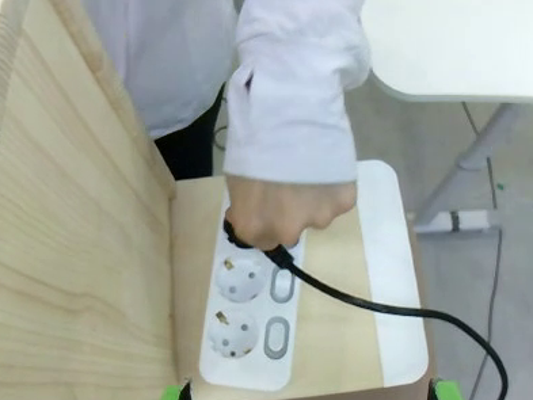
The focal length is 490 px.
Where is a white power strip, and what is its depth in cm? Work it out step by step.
Location: (252, 298)
Edges: (209, 288), (298, 299)
Span in pixels = √((298 - 209)² + (299 - 288)²) = 90 px
Physical span ≈ 7.0 cm
Depth = focal length · physical span / span in pixels = 490 · 7.0 / 90 = 38.1 cm
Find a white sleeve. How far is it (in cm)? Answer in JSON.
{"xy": [301, 41], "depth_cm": 30.2}
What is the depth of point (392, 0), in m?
0.553
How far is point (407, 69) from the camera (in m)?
0.528
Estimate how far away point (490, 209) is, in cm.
143.4
